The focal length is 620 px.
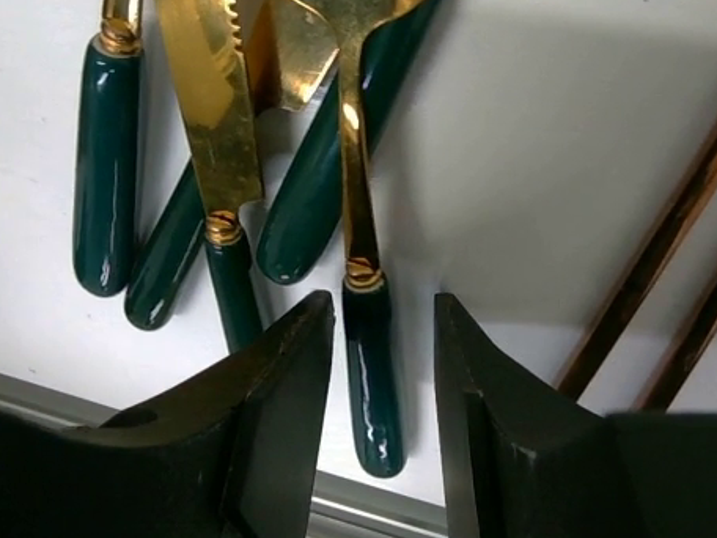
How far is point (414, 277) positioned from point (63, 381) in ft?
0.522

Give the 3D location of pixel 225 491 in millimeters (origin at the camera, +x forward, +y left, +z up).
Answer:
(65, 13, -22)

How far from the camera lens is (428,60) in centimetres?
11.0

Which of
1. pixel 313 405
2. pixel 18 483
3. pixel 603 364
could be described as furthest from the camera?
pixel 603 364

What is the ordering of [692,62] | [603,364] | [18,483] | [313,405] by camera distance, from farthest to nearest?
[603,364] > [313,405] > [692,62] > [18,483]

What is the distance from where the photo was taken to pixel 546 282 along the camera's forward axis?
13.3 centimetres

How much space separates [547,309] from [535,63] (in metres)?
0.058

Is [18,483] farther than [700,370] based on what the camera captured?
No

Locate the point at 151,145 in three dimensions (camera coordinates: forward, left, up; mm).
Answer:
(145, 48, 29)

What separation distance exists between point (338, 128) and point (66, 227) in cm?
10.2

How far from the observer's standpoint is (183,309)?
0.184 meters

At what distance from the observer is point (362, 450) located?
0.587ft

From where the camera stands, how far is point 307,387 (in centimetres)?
11.0

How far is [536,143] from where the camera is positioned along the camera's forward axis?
4.44 inches

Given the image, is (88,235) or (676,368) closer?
(676,368)

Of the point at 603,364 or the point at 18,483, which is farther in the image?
the point at 603,364

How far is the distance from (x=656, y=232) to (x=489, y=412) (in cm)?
6.2

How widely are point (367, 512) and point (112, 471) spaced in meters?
0.205

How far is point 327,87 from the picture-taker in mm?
119

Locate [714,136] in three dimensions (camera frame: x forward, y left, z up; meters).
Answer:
(0.100, -0.061, 0.023)

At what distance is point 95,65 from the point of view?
0.398 ft

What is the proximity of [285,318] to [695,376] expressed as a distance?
92 mm

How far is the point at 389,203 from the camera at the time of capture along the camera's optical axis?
0.134 meters
